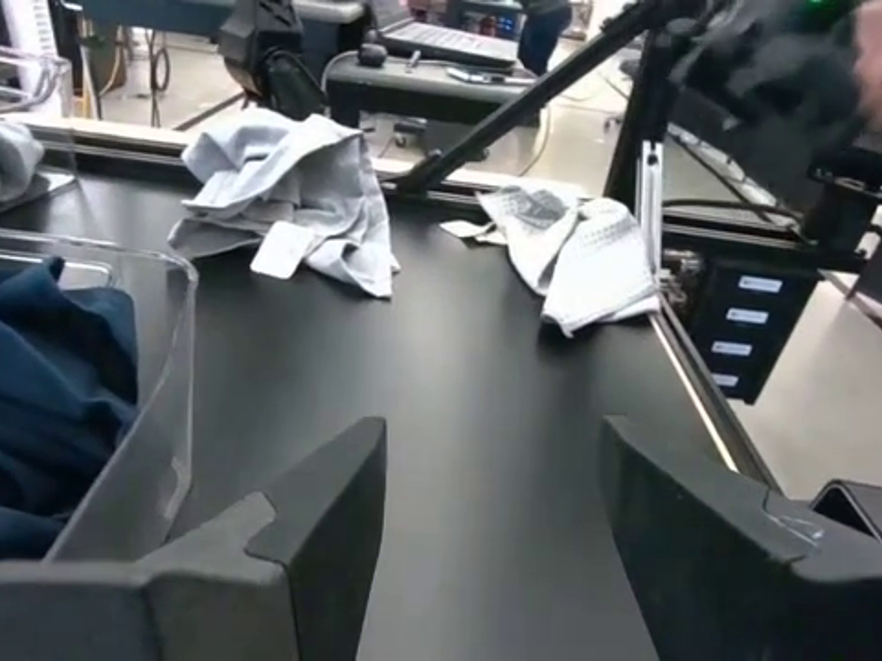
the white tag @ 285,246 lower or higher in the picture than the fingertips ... Higher.
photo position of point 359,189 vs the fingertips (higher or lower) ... Higher.
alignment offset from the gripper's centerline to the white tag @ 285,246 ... 5.4 in left, 1.6 in down.
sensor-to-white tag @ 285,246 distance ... 18.9 in.
